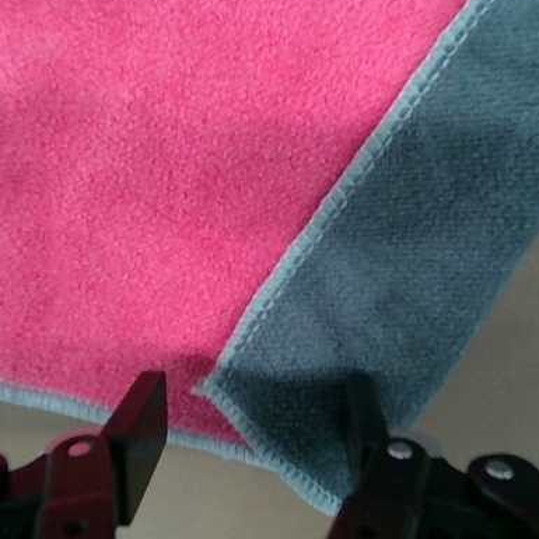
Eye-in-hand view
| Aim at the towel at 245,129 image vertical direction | up |
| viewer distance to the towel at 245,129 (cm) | 15 |
